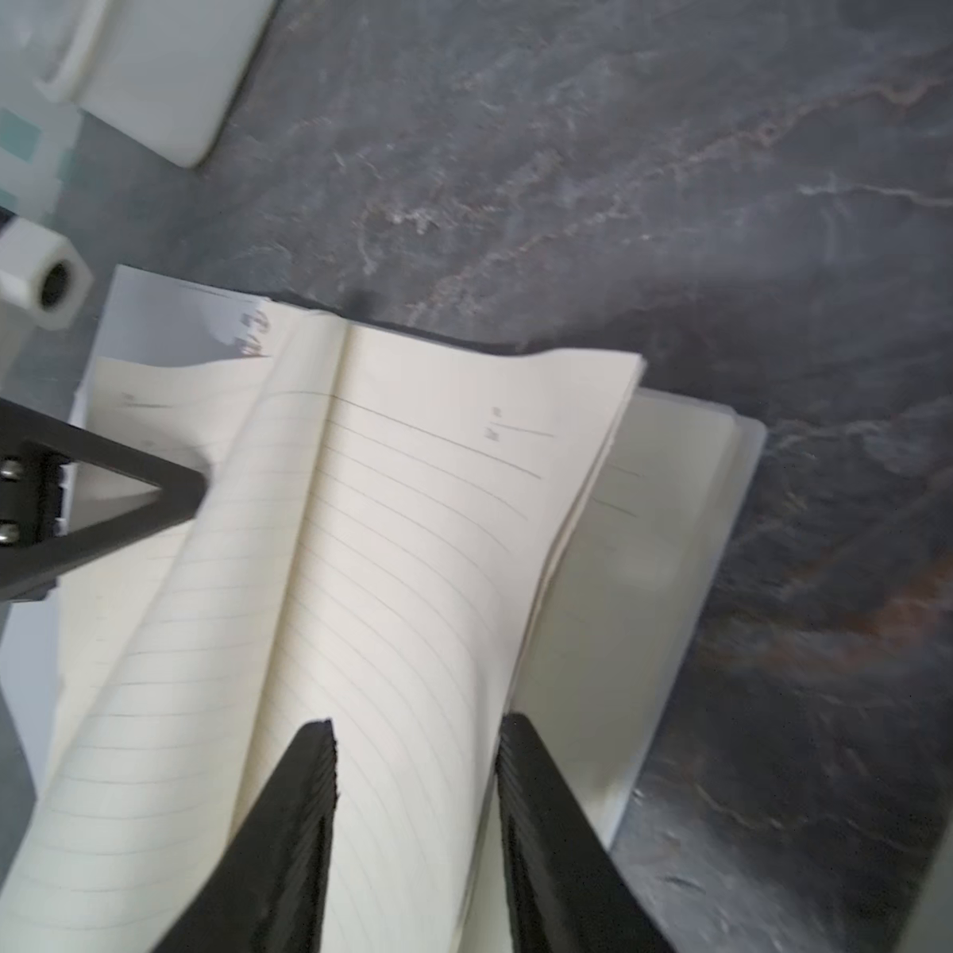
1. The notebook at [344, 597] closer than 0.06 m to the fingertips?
No.
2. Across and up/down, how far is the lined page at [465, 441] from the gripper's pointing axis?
Right: 0.014 m, then up: 0.021 m.
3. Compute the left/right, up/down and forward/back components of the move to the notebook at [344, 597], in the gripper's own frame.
Left: 0.024 m, then down: 0.029 m, then forward: 0.077 m.
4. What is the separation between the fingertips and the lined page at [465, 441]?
0.088 m.
